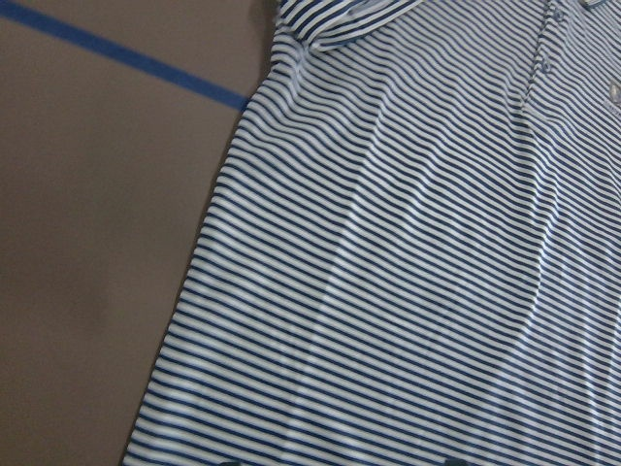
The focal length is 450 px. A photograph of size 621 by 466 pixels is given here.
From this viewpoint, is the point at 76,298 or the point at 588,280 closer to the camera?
the point at 76,298

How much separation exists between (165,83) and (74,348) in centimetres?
14.9

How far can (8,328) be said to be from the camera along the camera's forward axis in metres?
0.212

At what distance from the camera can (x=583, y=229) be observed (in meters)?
0.405

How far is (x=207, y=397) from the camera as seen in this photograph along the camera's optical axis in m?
0.246

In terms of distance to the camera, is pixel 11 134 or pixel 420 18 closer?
pixel 11 134

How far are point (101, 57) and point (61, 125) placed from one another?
0.044 meters

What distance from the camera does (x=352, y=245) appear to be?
0.301m

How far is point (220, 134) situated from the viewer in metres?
0.266

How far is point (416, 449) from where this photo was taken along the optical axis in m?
0.301

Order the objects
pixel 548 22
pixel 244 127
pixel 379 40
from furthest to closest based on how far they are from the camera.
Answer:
pixel 548 22 → pixel 379 40 → pixel 244 127

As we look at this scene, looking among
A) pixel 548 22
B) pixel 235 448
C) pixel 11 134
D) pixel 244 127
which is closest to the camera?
pixel 11 134

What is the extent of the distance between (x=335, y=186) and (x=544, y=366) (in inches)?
9.25

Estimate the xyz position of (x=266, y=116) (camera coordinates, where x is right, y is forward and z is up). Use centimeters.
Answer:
(-2.8, 28.0, 7.4)

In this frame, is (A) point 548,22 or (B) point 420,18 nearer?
(B) point 420,18

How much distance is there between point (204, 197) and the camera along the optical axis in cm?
25.8

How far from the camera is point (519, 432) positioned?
34.8cm

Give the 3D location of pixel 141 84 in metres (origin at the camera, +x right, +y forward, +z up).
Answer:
(-0.094, 0.249, 0.083)

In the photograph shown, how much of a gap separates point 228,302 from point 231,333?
0.017 meters

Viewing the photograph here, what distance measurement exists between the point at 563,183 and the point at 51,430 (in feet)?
1.365

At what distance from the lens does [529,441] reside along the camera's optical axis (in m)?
0.352

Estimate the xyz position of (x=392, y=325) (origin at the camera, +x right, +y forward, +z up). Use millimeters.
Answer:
(55, 306, -61)

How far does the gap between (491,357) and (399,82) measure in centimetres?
22.0
